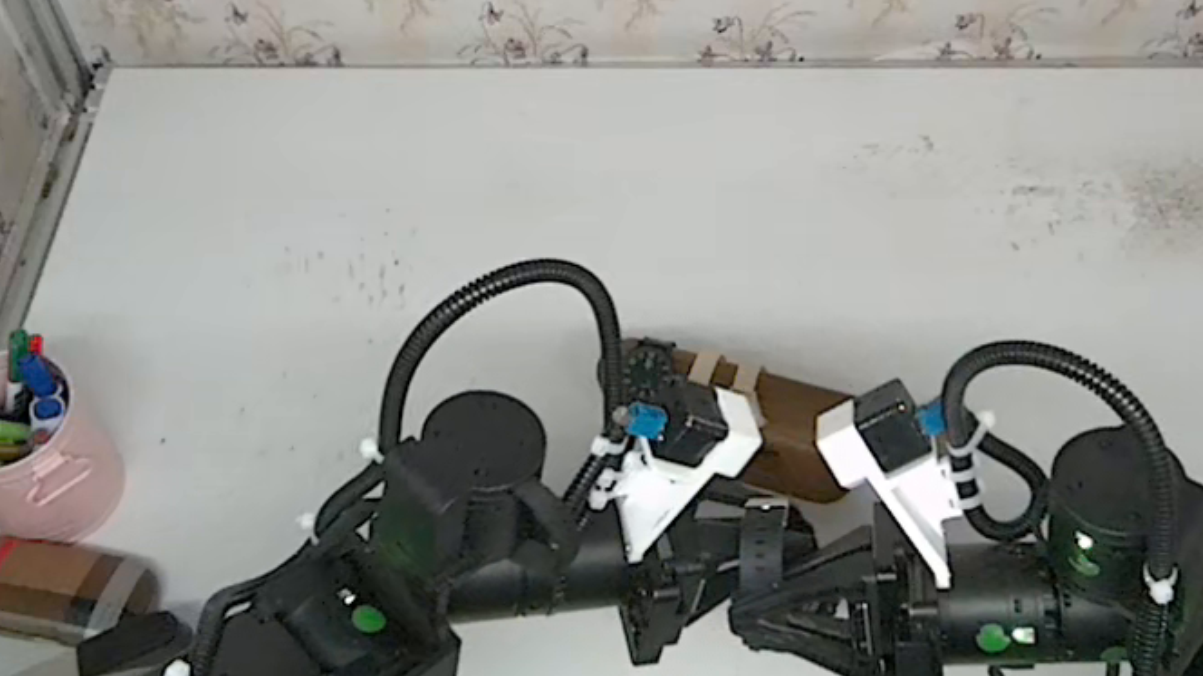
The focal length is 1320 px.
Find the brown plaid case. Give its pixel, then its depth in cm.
(24, 586), 86.6 cm
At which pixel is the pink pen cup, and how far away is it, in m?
(9, 424), 0.839 m
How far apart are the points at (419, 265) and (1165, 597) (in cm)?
69.2
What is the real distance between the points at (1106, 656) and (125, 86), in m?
0.979
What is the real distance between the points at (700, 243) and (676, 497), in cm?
47.7
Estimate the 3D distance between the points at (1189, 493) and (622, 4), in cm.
75.8
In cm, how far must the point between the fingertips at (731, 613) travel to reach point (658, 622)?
4.8
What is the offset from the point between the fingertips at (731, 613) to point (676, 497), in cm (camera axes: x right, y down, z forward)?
-2.7, -6.5, -3.1
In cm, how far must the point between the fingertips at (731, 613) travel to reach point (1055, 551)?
16.4
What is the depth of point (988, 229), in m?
1.109
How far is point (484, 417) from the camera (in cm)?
60.2
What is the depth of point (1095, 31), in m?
1.242
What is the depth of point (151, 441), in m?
0.979
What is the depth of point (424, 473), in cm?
57.3
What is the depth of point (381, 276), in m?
1.068
